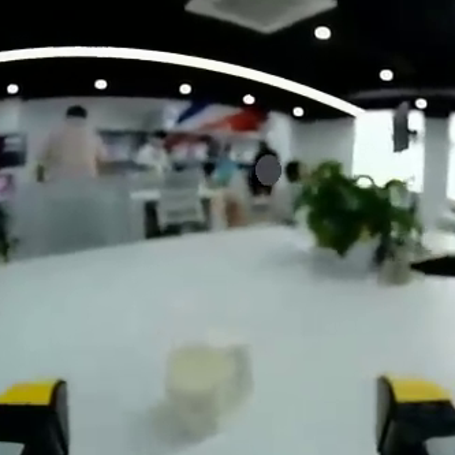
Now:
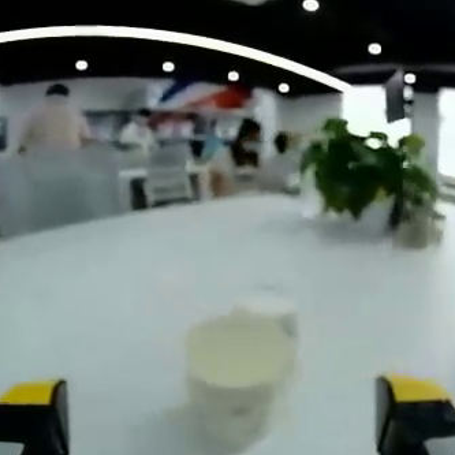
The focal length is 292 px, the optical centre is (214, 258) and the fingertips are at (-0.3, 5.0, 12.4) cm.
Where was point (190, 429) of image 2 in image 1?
[178, 434]
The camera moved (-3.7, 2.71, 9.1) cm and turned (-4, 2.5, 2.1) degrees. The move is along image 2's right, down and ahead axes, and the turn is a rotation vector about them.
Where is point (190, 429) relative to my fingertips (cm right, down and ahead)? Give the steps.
Same point in image 1: (178, 434)
Lens distortion: too large to triangulate
Depth by eye ≈ 20.2 cm
Right of the camera ≈ -1.9 cm
Down from the camera ≈ 13.6 cm
From the fingertips = (right, down, depth) - fingertips = (-1.9, 13.6, 20.2) - (-0.3, 5.0, 12.4) = (-1.6, 8.6, 7.8) cm
Between the fingers? no
